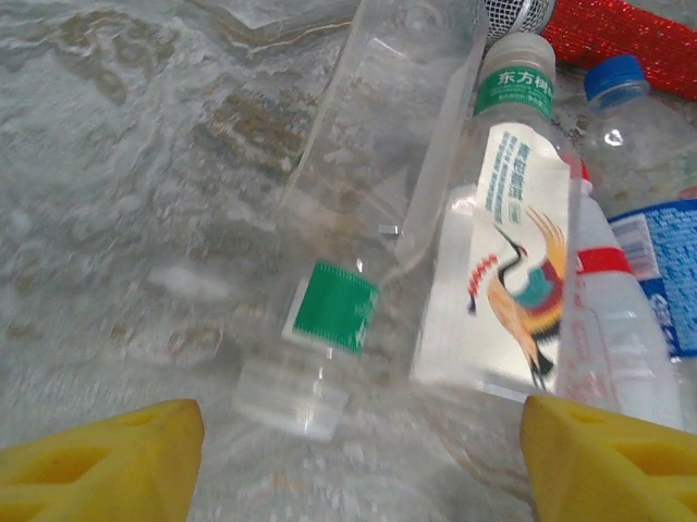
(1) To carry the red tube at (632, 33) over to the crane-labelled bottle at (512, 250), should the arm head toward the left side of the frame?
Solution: yes
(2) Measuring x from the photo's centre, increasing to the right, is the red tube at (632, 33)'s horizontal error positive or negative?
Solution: positive
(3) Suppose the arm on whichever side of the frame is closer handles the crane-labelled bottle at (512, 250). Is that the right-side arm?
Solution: yes
